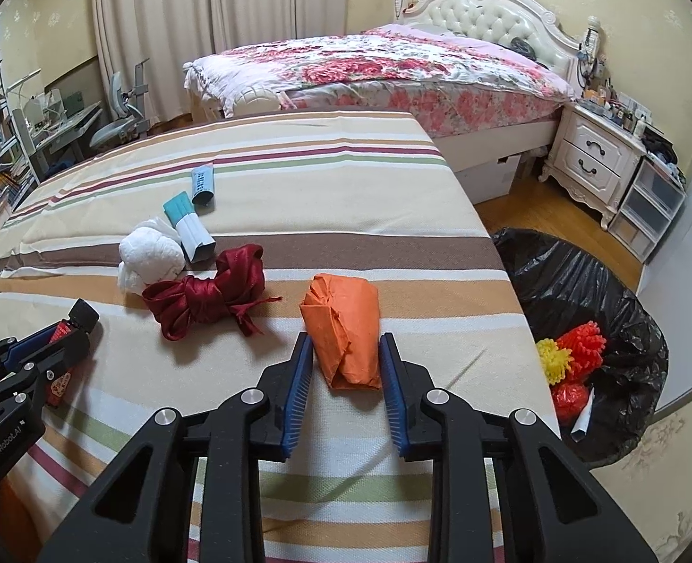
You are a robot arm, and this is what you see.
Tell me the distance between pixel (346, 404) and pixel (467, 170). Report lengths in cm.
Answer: Around 113.4 centimeters.
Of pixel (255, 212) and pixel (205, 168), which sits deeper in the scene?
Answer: Pixel (205, 168).
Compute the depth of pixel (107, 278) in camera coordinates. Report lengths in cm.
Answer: Around 16.0 centimeters.
